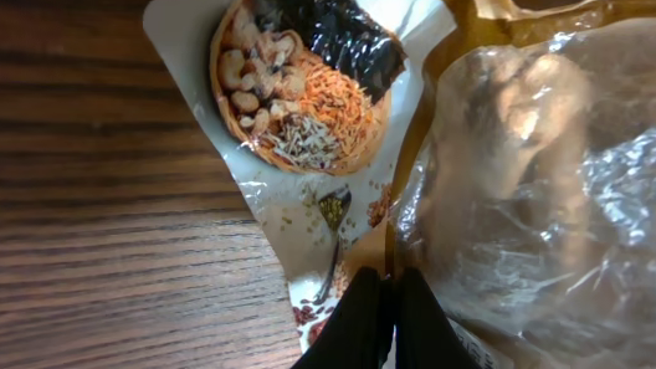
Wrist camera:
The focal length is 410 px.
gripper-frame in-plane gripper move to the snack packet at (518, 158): Right by 0.04 metres / up by 0.02 metres.
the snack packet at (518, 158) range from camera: 0.11 metres.
